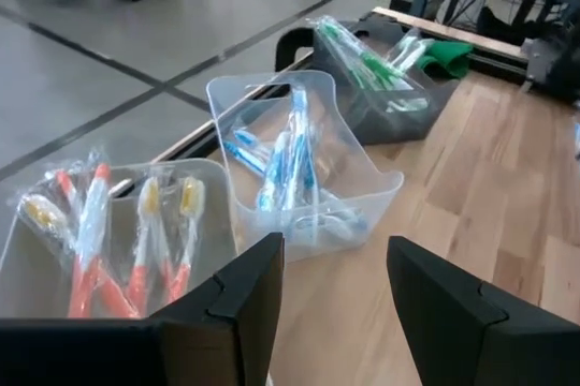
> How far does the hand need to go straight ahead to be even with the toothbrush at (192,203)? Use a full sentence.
Along where the gripper points, the separation between its tips and the toothbrush at (192,203) is 14.2 cm.
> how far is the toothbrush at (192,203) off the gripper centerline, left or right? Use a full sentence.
Lining my fingers up with the toothbrush at (192,203) takes a sideways move of 9.4 cm to the left.
